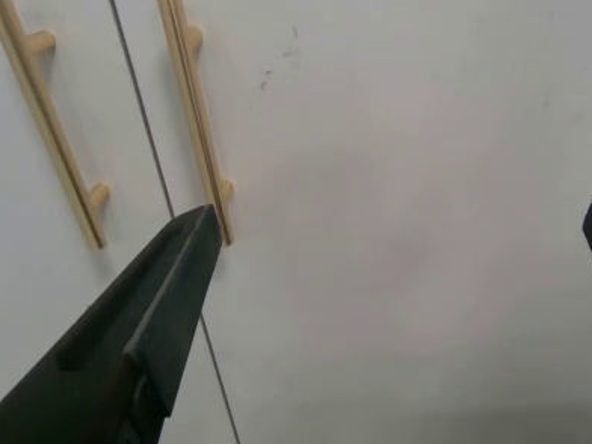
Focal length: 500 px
Between the point at (423, 6) and the point at (212, 115), which is nearer the lens? -> Between the point at (212, 115) and the point at (423, 6), the one more in the foreground is the point at (423, 6).
How far is it from the point at (325, 259) over to the point at (538, 6)? -> From the point at (325, 259) to the point at (538, 6) it is 19.3 centimetres.
Pick the farther one: the point at (538, 6) or the point at (370, 313). -> In this photo, of the point at (538, 6) and the point at (370, 313), the more distant one is the point at (370, 313).
The point at (432, 274) — depth? -> The distance from the camera to the point at (432, 274) is 33.2 centimetres.
Work out how far the point at (325, 259) is from the camera's viewpoint. -> The depth of the point at (325, 259) is 33.1 centimetres.
How far are the point at (423, 6) and the point at (272, 192) from each other? -> A straight line from the point at (423, 6) to the point at (272, 192) would be 13.4 centimetres long.
camera to the point at (272, 192) distance pls -> In this image, the depth of the point at (272, 192) is roughly 30.4 centimetres.
